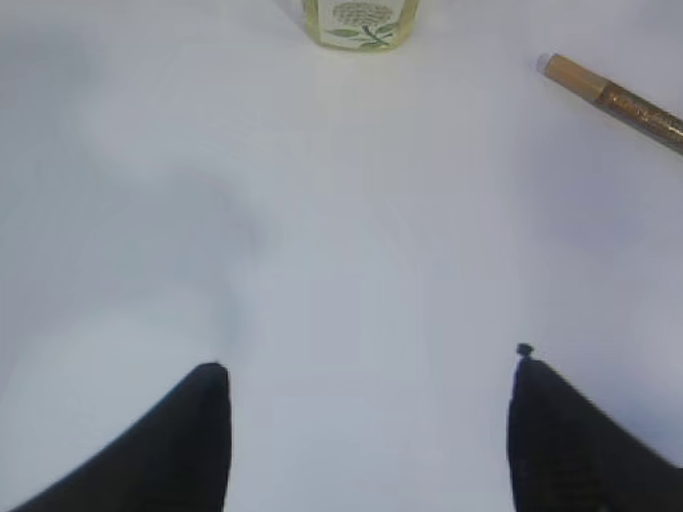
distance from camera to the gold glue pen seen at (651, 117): 35.0 cm
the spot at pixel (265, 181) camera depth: 35.2 cm
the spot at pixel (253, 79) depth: 35.7 cm
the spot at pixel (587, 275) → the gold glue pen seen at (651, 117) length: 9.2 cm
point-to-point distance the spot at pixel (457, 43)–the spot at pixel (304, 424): 22.4 cm
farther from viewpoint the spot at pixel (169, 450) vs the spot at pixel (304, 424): The spot at pixel (304, 424)
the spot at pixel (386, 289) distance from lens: 35.0 cm
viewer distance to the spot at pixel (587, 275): 35.4 cm
